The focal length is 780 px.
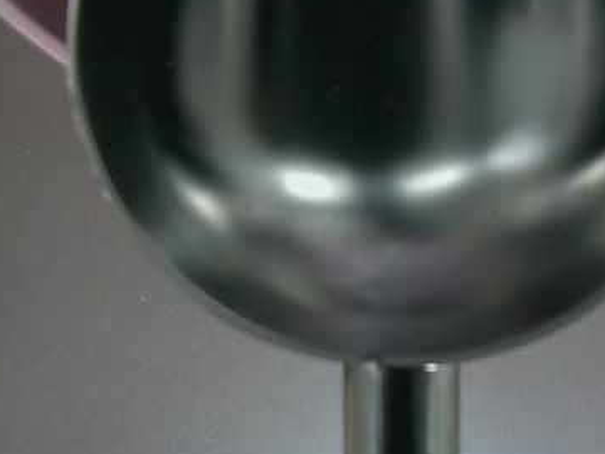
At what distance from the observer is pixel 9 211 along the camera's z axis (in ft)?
0.847

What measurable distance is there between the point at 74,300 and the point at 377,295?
0.622 feet

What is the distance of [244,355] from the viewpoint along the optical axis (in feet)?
0.972

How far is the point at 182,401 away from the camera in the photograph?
0.997ft

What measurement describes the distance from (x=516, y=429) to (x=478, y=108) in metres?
0.254

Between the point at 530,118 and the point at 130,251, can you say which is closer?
the point at 530,118

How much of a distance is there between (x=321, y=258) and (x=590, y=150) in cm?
4.2

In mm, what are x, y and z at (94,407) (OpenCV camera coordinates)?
(-81, 70, 301)

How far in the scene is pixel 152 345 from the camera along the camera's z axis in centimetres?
29.0

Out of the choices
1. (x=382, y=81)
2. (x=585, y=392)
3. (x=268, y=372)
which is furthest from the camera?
(x=585, y=392)

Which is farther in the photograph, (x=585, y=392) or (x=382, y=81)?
(x=585, y=392)

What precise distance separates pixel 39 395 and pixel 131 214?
0.202 metres

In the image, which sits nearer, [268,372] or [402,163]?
[402,163]

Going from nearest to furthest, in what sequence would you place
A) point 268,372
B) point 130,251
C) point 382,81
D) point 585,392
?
point 382,81
point 130,251
point 268,372
point 585,392

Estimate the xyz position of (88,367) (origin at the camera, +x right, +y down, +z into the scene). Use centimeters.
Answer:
(-8.0, 5.3, 29.1)

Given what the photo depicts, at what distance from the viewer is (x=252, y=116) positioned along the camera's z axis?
0.111 m

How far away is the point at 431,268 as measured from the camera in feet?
0.368

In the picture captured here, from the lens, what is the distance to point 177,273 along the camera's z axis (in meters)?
0.119

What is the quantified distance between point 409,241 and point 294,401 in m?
0.211

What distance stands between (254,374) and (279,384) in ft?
0.037

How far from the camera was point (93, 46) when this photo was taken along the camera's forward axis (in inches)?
4.60

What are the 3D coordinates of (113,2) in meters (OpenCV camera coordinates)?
(-0.027, -0.032, 0.115)

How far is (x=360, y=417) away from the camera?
0.353ft
